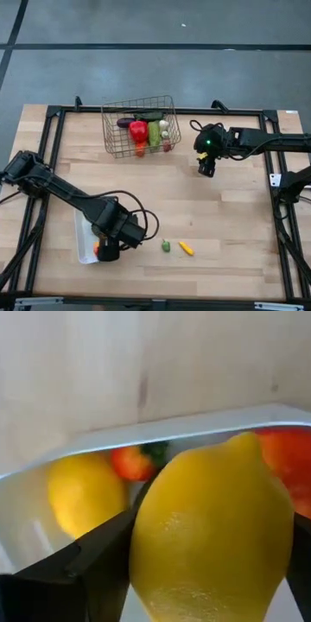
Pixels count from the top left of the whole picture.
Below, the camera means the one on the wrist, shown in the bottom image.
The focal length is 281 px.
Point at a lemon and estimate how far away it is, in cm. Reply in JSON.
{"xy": [211, 540], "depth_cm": 7.7}
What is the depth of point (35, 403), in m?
0.197
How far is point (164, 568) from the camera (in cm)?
7.9
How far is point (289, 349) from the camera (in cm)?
17.8
